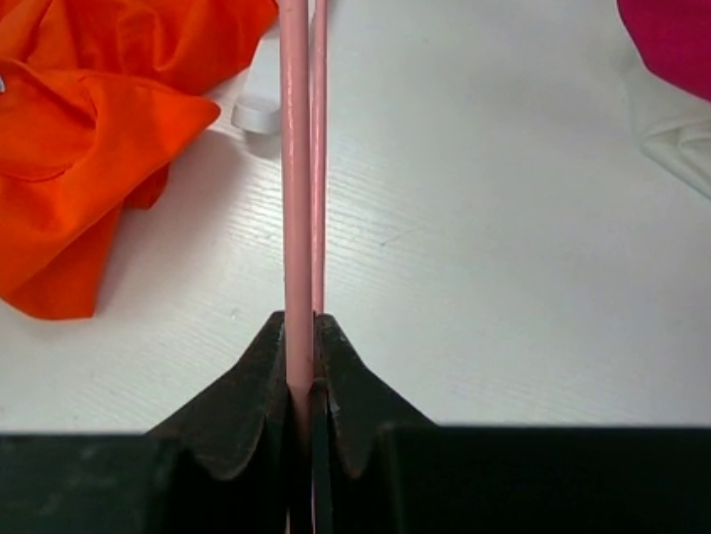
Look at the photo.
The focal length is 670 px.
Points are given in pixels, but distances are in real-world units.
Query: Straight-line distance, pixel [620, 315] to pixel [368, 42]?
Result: about 231 mm
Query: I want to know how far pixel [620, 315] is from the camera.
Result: about 382 mm
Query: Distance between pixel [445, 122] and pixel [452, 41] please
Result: about 59 mm
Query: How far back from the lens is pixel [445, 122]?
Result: about 419 mm
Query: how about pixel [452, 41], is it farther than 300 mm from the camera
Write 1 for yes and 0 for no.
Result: 1
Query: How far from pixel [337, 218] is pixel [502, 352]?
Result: about 124 mm
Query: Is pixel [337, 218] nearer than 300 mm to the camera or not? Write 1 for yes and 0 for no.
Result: 0
